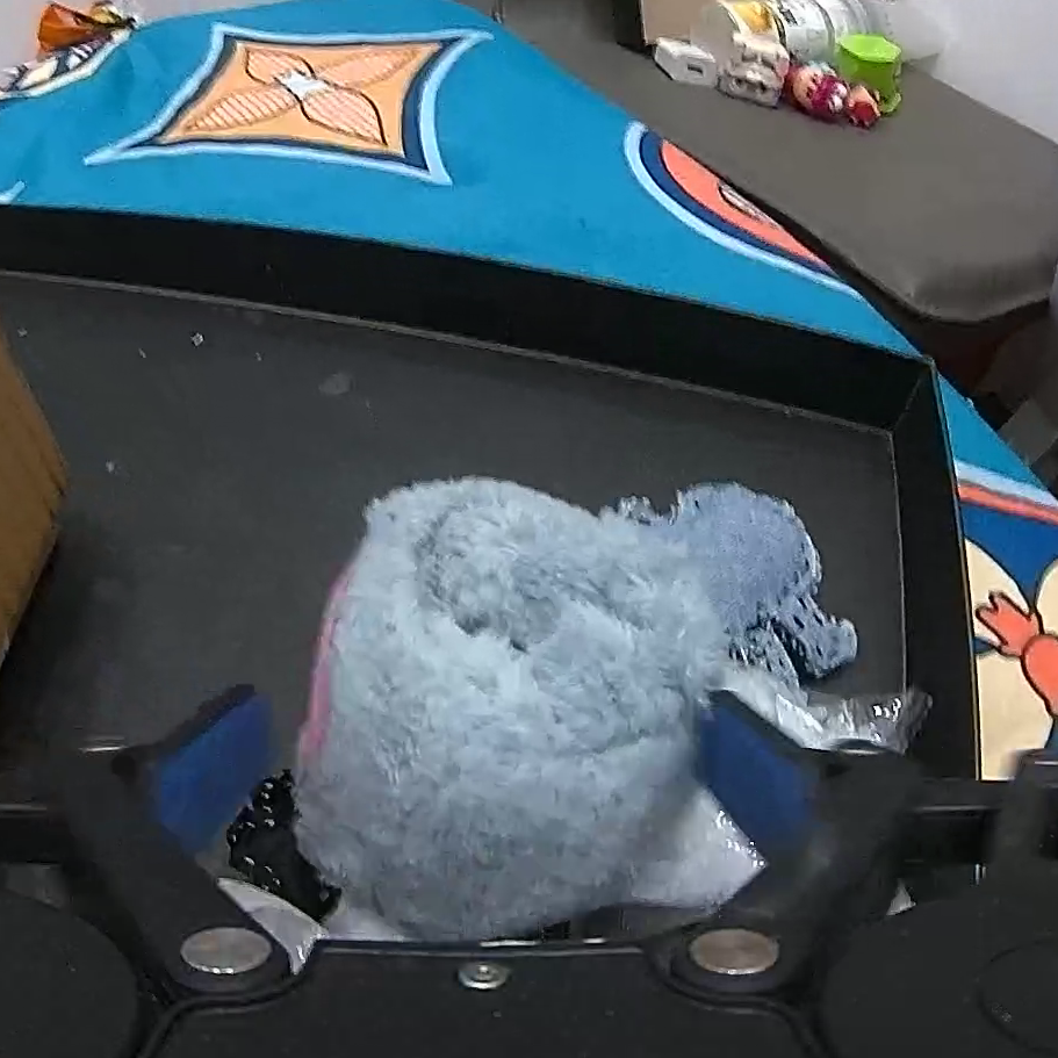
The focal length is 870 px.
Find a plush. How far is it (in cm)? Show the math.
Location: (516, 702)
Edge pixels: (315, 678), (694, 759)
Size in pixels = √((694 - 315)² + (759 - 678)²) = 388 px
Real size ≈ 6.5 cm
Depth = focal length × real size / size in pixels = 870 × 6.5 / 388 = 14.6 cm
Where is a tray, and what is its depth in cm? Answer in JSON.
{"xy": [918, 424], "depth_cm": 24.8}
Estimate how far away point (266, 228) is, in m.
0.277
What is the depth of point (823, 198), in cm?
45.0
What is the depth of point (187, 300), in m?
0.301
